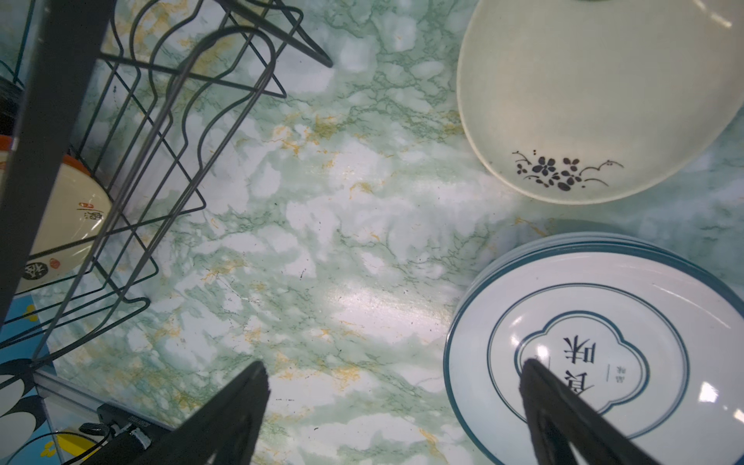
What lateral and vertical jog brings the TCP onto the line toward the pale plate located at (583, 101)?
Right: 12.5 centimetres, then up: 8.0 centimetres
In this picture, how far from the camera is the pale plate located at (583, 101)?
16.7 centimetres
